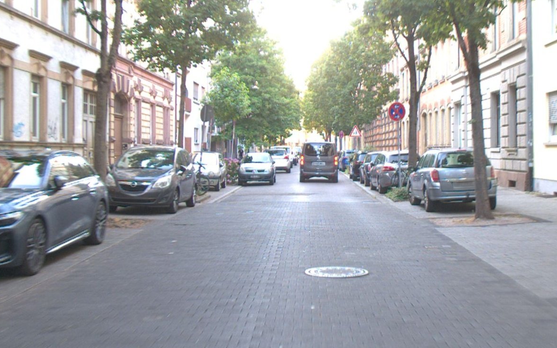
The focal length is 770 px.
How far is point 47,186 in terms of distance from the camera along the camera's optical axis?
33.9 feet

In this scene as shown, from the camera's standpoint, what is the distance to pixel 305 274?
9.03 m

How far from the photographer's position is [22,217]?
9.23m

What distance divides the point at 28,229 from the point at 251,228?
5328mm

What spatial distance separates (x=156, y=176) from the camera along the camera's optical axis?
1816cm

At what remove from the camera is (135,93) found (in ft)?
112

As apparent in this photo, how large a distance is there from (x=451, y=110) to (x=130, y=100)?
16.0 m

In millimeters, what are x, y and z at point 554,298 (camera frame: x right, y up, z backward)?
(2777, -1200, -7612)

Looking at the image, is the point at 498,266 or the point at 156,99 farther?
the point at 156,99

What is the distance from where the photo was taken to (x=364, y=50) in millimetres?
48066

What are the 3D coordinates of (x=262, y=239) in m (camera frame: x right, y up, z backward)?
(-0.25, -0.98, -12.31)

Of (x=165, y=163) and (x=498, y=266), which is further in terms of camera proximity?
(x=165, y=163)

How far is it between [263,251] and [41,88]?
580 inches

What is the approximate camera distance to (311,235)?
12.8 m

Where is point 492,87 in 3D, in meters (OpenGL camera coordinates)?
(8.17, 3.14, -28.68)

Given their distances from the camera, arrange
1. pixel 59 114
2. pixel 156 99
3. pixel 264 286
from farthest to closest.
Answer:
pixel 156 99
pixel 59 114
pixel 264 286

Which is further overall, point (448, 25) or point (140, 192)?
point (140, 192)

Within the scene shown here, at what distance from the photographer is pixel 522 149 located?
2433 cm

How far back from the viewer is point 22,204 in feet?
30.5

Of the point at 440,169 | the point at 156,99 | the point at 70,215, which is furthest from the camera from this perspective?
the point at 156,99

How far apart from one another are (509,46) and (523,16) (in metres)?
1.37

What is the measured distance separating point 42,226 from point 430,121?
3708 cm

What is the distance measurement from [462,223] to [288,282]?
25.2ft
